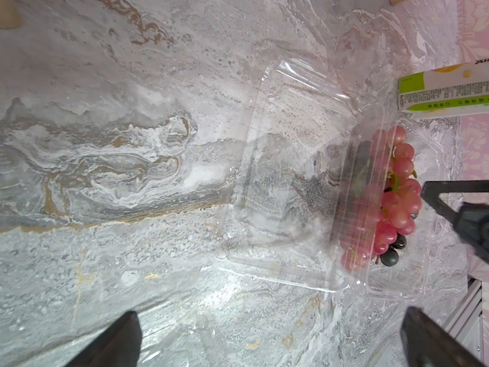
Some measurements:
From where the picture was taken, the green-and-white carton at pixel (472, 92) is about 29.3 centimeters away.
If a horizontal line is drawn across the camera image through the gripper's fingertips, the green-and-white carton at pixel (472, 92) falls above it.
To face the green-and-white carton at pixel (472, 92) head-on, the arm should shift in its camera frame up.
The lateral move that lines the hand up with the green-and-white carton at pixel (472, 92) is 22.0 centimeters right.
